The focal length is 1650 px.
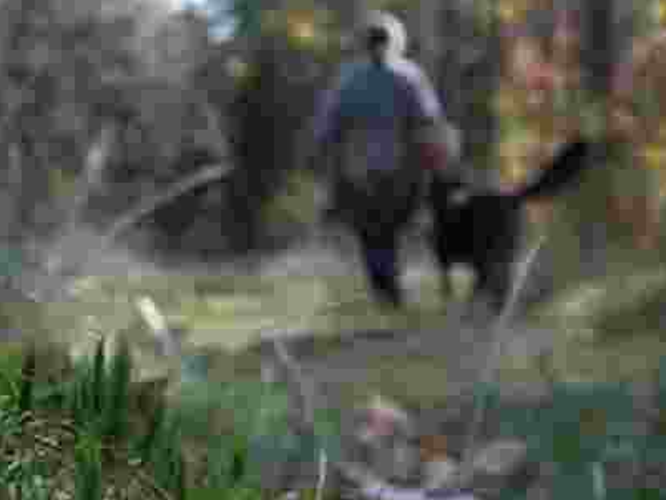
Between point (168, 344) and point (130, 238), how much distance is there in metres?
7.94

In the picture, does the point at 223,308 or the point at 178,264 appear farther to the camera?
the point at 178,264

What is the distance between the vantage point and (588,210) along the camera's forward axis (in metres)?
16.3

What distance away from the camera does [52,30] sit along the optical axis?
553 inches

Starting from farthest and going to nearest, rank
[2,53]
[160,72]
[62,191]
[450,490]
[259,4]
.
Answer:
[259,4] → [160,72] → [2,53] → [62,191] → [450,490]

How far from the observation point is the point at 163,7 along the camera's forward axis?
642 inches

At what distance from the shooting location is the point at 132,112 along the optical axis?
15.9 metres

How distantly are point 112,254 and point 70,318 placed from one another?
12.5 ft

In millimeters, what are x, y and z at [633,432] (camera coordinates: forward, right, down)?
(6458, 1138, 691)

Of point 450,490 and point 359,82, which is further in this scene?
point 359,82

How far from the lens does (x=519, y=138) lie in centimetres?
2724

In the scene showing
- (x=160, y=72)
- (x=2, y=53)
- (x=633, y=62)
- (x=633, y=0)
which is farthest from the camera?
(x=633, y=0)

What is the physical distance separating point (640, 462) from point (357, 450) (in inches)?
40.0

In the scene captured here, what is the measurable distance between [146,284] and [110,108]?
448cm

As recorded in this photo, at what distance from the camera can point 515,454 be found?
5.86m

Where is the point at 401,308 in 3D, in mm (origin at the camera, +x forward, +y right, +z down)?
(11929, 482, 413)

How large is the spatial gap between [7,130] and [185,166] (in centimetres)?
1504

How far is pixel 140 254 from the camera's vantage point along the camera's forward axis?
1590 cm

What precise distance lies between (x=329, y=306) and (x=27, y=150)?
3197 mm

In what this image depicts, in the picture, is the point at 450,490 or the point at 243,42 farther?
the point at 243,42

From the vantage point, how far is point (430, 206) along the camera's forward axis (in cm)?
1191

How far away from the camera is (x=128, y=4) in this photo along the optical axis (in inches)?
640

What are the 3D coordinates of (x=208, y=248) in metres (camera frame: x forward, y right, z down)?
(24.54, -1.86, -0.02)
